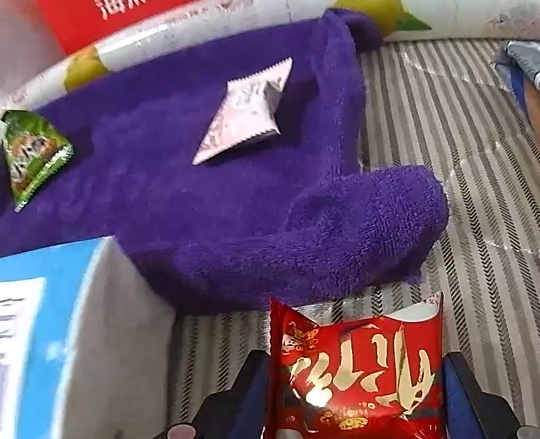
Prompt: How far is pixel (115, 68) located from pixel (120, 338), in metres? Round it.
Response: 0.26 metres

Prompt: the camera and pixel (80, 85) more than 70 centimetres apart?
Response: No

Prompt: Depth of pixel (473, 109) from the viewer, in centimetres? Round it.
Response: 21 centimetres

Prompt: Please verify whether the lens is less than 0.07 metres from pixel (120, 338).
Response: No

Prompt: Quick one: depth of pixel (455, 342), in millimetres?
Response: 125 millimetres

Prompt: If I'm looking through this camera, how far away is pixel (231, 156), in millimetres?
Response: 223 millimetres

